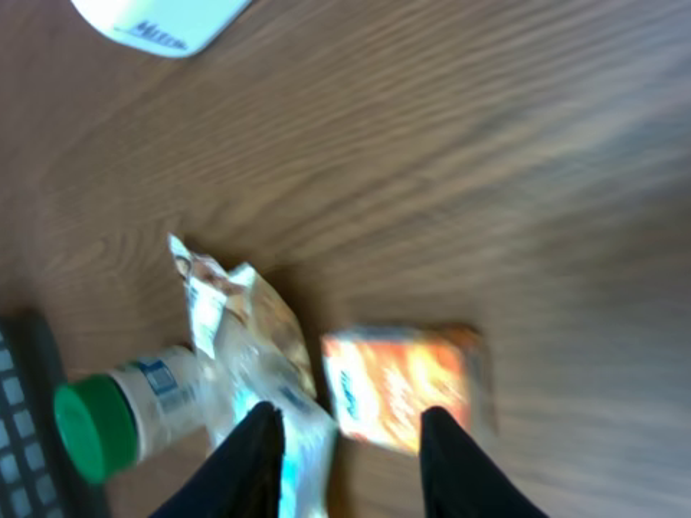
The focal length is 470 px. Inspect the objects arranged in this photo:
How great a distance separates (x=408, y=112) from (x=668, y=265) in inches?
4.70

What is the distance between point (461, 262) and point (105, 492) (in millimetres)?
539

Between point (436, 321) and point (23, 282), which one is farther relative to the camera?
point (23, 282)

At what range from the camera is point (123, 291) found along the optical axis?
0.41 metres

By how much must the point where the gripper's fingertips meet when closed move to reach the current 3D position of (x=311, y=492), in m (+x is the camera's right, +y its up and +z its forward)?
(-0.021, -0.086, 0.146)

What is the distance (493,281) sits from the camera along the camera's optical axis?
0.655ft

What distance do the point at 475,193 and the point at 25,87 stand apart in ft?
1.51

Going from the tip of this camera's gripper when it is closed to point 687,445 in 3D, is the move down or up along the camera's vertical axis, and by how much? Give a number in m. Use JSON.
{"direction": "down", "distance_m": 0.034}

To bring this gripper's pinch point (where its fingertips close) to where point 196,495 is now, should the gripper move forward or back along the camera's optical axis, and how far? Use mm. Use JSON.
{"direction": "back", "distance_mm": 34}

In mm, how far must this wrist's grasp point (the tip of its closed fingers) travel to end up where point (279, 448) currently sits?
18

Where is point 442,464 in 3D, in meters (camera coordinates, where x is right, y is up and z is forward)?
(0.015, -0.032, 0.073)

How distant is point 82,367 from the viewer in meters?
0.51

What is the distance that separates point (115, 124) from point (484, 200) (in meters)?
0.30

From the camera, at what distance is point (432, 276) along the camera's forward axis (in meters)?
0.22

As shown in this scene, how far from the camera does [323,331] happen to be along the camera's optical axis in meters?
0.27

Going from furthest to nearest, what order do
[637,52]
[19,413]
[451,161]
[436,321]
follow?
[19,413] → [436,321] → [451,161] → [637,52]

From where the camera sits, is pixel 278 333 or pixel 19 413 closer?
pixel 278 333

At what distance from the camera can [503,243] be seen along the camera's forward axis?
19.3 cm

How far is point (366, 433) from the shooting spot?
0.23m

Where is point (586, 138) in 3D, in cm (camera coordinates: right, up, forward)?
(8.8, 4.4, 16.6)

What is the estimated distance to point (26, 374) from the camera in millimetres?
513

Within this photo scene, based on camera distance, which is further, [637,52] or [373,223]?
[373,223]

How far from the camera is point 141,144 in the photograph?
1.135 feet

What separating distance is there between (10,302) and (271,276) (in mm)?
502

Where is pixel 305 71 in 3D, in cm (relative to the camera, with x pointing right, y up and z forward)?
(-2.0, 9.6, 23.9)

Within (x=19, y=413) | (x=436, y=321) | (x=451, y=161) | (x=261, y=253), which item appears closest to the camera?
(x=451, y=161)

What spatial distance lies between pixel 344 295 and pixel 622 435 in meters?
0.14
